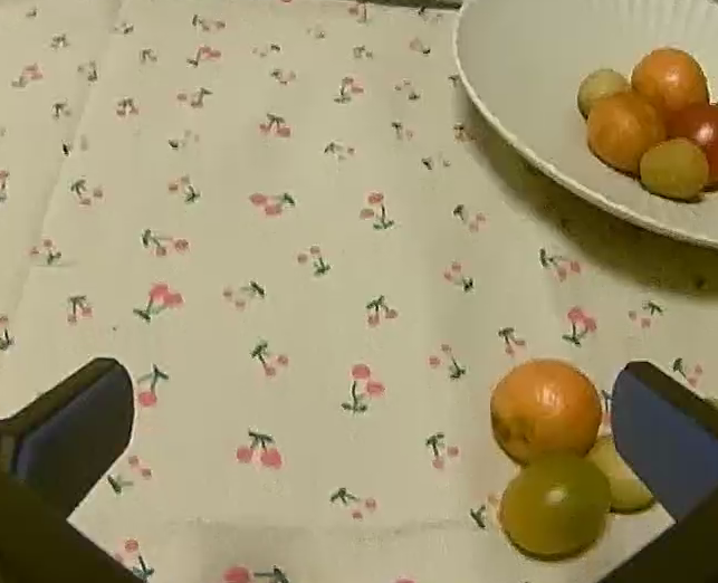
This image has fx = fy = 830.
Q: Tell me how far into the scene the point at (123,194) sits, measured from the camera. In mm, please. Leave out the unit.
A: 314
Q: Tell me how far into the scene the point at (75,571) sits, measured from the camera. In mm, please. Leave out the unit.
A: 70
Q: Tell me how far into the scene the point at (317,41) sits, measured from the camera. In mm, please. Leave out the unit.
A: 399
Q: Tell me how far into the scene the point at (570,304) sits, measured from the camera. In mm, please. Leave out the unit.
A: 303
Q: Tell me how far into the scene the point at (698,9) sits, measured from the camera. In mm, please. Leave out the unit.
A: 409
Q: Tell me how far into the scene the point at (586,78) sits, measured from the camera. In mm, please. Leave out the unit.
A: 370
